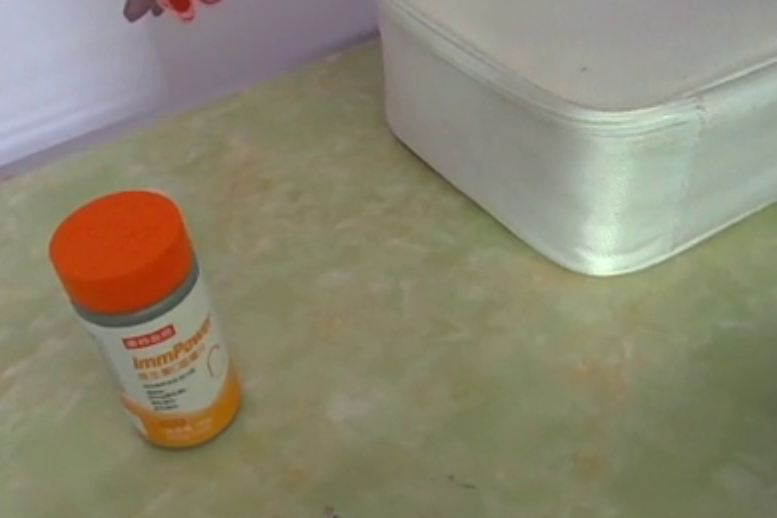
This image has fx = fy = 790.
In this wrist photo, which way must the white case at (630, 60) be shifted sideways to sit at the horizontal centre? Left
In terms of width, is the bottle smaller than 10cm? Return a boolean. True
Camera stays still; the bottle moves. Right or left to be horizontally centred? Right
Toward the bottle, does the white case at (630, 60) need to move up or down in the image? Down
